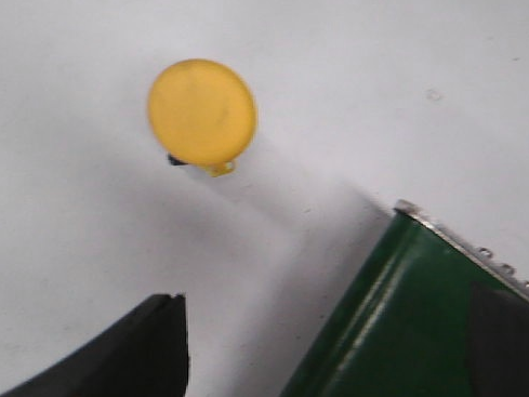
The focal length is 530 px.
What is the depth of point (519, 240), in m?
0.312
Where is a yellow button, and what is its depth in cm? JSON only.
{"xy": [202, 110], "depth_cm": 18.9}
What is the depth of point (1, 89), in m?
0.237
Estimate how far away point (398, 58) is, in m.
0.285
